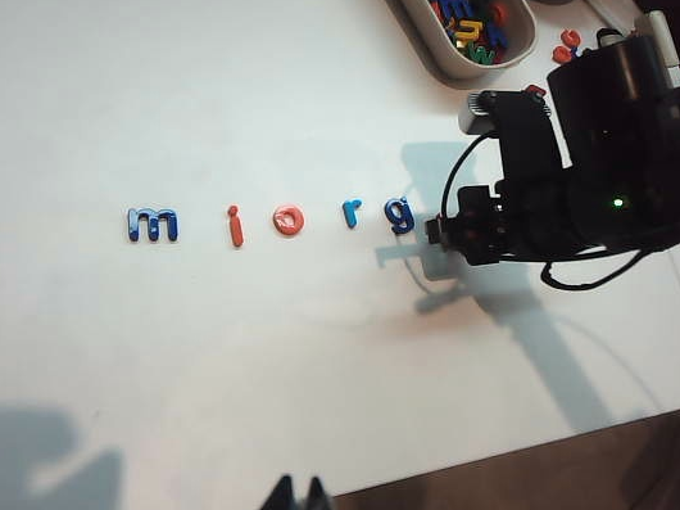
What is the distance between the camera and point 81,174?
435 mm

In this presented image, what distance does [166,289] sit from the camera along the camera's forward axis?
0.426m

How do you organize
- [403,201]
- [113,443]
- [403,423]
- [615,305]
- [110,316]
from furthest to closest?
[615,305], [403,201], [403,423], [110,316], [113,443]

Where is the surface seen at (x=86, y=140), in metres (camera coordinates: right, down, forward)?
(-0.190, -0.086, 0.446)

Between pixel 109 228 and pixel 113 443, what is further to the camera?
pixel 109 228

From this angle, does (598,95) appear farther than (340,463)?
No

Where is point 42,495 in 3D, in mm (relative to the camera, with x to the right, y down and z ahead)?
(-180, 145, 357)

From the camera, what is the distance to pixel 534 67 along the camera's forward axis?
0.653 m

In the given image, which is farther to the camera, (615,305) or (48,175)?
(615,305)

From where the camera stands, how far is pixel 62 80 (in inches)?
17.97

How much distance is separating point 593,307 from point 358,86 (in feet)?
1.017

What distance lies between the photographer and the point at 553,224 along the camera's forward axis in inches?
14.99

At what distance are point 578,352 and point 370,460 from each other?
0.231 metres

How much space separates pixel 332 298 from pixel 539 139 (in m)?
0.196

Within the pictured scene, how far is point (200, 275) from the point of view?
1.437 ft

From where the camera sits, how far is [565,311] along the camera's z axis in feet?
1.789

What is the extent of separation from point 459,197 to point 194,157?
213 millimetres

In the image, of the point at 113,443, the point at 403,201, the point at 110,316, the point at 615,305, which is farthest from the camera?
the point at 615,305

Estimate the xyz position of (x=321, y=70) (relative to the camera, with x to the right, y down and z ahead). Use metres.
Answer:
(-0.017, -0.172, 0.547)

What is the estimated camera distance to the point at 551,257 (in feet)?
1.323

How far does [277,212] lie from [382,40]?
232mm

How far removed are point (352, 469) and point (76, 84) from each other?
359mm

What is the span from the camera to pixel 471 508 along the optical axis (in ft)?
4.114
